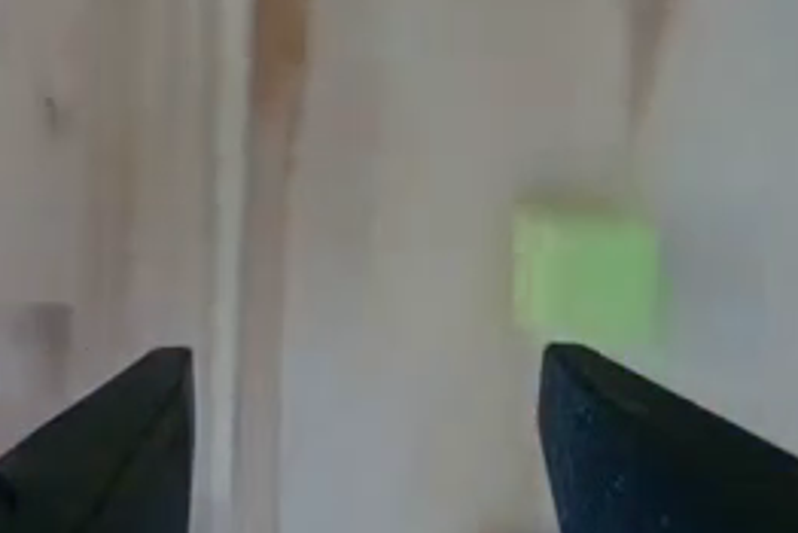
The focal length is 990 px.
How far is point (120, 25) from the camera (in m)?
0.26
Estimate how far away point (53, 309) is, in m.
0.26
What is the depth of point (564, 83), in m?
0.27
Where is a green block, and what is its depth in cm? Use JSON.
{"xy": [583, 248], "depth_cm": 27.2}
